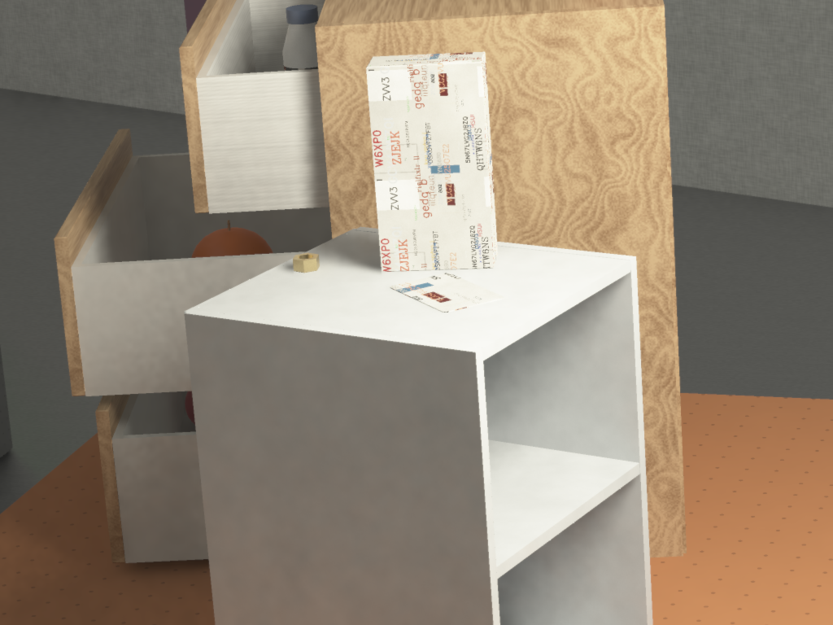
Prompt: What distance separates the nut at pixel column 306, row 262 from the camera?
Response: 2.12 m.

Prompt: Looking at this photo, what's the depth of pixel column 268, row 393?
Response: 2.02 m.

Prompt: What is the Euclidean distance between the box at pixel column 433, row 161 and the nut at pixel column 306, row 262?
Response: 0.13 m.

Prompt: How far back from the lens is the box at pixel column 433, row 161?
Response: 2.08 m.

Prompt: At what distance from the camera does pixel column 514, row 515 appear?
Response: 2.06 m.

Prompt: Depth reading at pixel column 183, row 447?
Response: 2.42 m.

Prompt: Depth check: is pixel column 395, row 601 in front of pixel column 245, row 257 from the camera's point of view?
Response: Yes.

